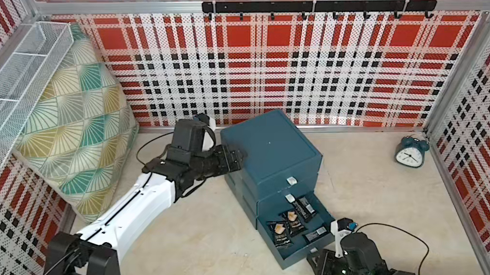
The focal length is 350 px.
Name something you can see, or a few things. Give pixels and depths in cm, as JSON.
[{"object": "teal alarm clock", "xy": [411, 150], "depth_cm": 109.3}, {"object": "black hook rail", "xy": [366, 6], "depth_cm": 90.3}]
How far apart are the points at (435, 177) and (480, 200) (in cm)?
13.6
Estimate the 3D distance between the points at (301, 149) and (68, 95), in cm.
58.9
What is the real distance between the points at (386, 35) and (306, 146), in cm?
42.8
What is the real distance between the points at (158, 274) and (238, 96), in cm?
62.9
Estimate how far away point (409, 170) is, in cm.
112.6
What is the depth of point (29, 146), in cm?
78.4
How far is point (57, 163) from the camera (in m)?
0.86
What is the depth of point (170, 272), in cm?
91.4
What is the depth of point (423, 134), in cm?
124.8
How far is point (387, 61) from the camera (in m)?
1.09
